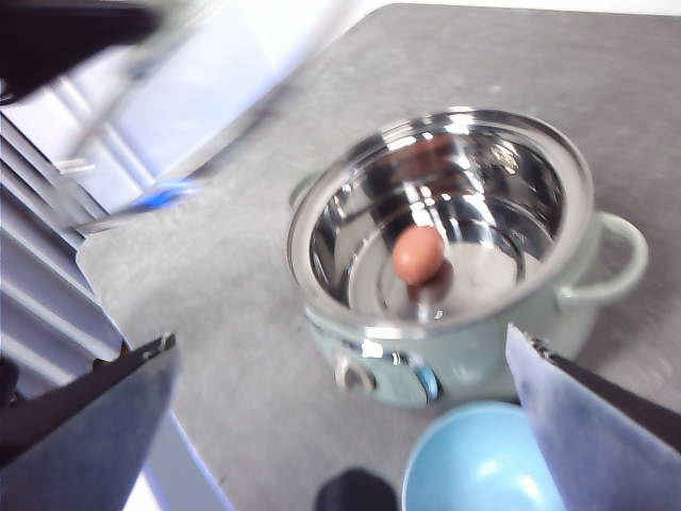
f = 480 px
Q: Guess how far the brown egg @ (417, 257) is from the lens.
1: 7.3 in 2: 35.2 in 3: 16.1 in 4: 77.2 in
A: 3
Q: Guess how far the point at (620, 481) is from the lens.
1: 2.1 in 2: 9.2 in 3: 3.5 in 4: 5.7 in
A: 3
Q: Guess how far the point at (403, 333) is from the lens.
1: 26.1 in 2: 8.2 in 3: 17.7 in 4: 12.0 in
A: 4
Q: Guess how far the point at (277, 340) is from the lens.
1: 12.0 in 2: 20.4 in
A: 2
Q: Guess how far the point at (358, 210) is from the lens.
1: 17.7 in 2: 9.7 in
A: 1
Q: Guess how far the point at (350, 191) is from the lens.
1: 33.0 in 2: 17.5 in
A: 2
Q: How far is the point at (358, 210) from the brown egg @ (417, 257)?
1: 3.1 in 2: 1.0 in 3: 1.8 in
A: 1
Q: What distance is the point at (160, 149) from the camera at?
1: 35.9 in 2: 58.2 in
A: 2
